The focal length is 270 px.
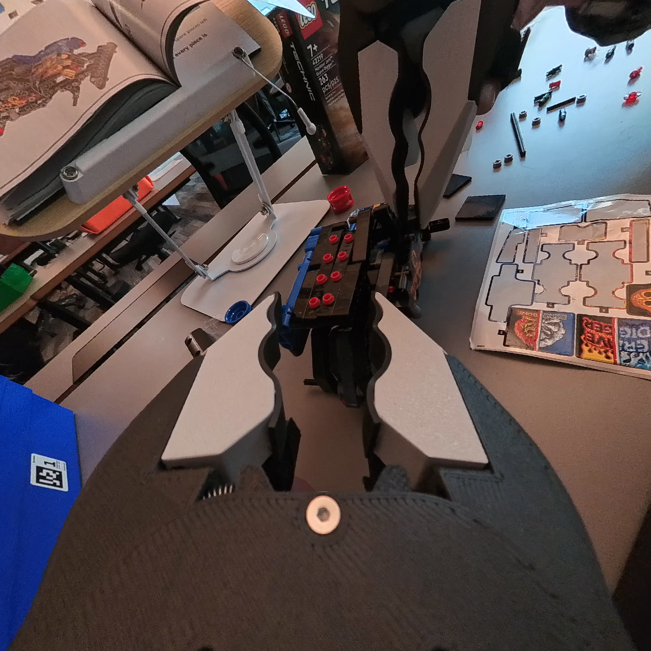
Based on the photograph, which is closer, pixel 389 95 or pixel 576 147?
pixel 389 95

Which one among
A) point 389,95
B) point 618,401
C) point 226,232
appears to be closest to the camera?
point 618,401

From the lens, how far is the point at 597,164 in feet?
0.73

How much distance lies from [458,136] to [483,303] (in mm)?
104

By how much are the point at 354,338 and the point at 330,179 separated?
0.38 m

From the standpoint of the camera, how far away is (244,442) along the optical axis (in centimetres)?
6.6

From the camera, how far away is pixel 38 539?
18.9 cm

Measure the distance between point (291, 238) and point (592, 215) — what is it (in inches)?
11.67

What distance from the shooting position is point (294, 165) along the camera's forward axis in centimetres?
55.8

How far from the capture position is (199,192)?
388.4 cm

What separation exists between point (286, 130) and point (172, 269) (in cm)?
378.4

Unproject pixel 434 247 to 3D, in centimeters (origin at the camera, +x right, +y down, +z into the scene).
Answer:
(9.8, -7.0, 24.6)

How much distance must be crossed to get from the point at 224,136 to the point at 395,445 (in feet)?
4.62

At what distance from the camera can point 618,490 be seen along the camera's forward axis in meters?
0.12

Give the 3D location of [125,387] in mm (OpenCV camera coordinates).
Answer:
(-243, 75, 333)

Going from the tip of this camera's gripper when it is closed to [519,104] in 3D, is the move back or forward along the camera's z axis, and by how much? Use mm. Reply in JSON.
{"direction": "forward", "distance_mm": 174}

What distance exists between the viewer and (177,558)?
0.144ft

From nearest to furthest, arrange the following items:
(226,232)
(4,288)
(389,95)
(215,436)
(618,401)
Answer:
(215,436), (618,401), (389,95), (226,232), (4,288)

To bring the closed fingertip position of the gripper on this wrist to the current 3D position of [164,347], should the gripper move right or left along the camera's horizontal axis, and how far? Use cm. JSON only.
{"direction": "left", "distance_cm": 20.5}

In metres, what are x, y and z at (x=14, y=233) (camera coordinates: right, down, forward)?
(-0.253, -0.075, 0.222)

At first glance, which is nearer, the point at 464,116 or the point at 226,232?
the point at 464,116

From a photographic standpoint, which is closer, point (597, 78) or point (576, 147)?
point (576, 147)

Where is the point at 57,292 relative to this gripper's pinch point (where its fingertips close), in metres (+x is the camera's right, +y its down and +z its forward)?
(-3.617, -0.431, 3.539)

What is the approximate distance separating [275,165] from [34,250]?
149.68 inches

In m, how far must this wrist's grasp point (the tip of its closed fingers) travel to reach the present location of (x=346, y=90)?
0.13

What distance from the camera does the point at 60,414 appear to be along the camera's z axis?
1.064 ft

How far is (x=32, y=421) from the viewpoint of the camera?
0.910 feet
